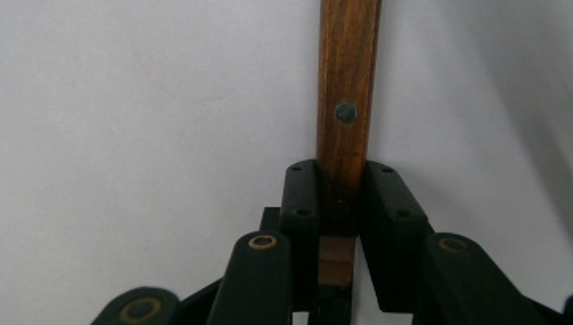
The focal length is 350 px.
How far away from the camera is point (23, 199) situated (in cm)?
11.8

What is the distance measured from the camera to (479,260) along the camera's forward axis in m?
0.060

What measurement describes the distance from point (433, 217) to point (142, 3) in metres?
0.106

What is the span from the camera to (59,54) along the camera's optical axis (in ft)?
0.347

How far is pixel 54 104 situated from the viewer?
0.358ft

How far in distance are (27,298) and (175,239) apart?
0.061m

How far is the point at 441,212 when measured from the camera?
104 millimetres

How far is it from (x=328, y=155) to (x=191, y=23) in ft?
0.182

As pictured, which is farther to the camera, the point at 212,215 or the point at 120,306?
the point at 212,215

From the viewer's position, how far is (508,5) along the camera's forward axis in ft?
0.294

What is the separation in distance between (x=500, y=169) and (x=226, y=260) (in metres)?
0.090

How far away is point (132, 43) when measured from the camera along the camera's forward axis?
103 mm

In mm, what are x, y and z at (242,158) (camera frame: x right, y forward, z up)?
(-13, 106, 1)

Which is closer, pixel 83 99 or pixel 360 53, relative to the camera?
pixel 360 53

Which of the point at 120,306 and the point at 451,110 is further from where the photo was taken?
the point at 451,110

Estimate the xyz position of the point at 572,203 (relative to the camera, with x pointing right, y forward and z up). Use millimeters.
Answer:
(86, 99, -12)

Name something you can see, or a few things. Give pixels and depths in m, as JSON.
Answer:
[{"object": "wooden handle", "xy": [349, 75], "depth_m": 0.076}]

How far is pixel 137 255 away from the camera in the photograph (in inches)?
4.63
